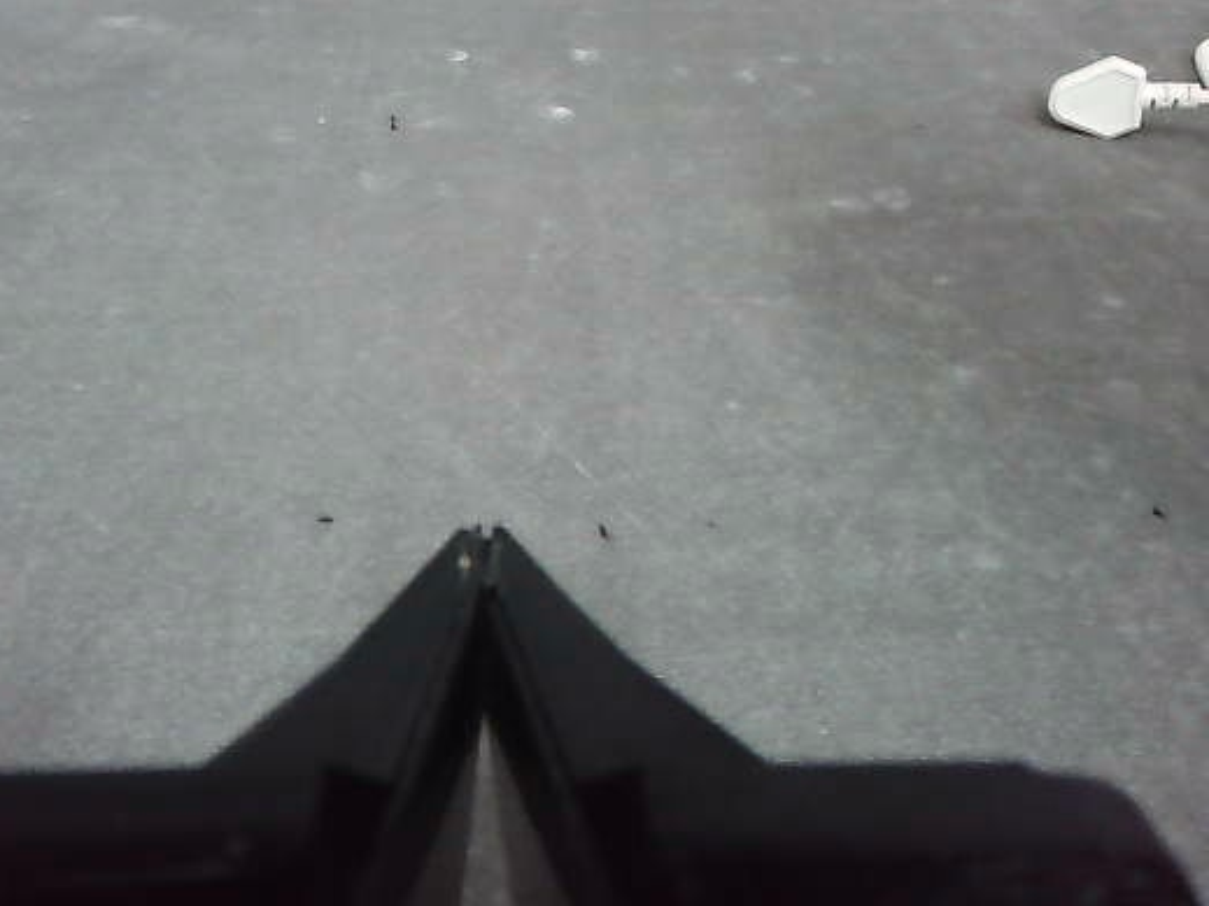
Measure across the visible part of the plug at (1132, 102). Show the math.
Real size ≈ 3.1 cm
Endpoints: (1124, 60), (1138, 131)
Size in pixels = √((1138 - 1124)² + (131 - 60)²) = 72 px
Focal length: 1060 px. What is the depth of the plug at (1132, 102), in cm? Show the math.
Depth = focal length × real size / size in pixels = 1060 × 3.1 / 72 = 45.6 cm
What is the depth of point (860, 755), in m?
0.222
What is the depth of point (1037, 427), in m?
0.305
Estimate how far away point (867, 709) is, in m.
0.231
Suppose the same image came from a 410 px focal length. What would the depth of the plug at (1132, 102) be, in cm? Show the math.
Depth = focal length × real size / size in pixels = 410 × 3.1 / 72 = 17.7 cm
